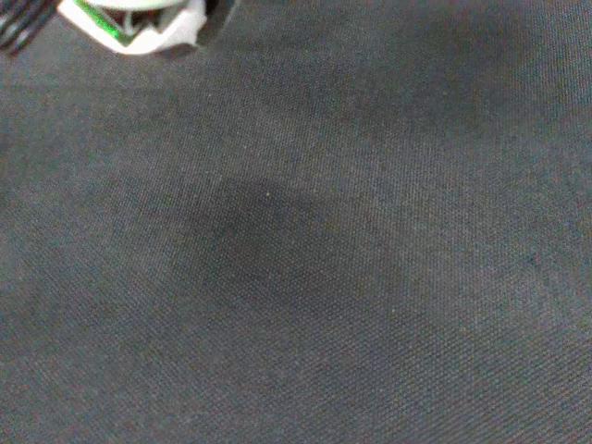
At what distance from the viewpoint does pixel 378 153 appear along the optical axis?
0.137 m

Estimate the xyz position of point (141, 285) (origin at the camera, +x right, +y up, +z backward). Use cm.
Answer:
(-3.5, -1.4, -12.7)

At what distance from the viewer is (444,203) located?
5.07 inches

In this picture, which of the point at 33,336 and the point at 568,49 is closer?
the point at 33,336

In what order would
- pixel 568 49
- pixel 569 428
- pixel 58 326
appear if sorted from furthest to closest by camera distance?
pixel 568 49 → pixel 58 326 → pixel 569 428

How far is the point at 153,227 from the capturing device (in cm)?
13.4

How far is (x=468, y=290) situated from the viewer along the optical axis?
0.389 feet

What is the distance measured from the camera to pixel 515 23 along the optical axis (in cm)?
15.3

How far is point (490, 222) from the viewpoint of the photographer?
0.126m

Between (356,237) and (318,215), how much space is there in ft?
0.034

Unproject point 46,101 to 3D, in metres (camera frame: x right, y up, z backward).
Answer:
(-0.069, 0.034, -0.157)

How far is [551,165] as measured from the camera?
0.430 feet

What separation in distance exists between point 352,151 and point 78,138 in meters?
0.072

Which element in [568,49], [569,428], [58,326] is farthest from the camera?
[568,49]

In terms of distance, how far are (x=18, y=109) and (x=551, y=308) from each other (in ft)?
0.470

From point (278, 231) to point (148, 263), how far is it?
1.21 inches

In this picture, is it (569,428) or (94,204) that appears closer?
(569,428)

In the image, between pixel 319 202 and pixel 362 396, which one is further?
pixel 319 202

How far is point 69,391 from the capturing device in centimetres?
11.7

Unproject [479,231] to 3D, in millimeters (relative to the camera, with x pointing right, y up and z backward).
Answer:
(40, -2, -125)

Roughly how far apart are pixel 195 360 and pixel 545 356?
0.228 ft

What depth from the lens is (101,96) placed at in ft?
0.511

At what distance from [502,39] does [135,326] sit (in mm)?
117
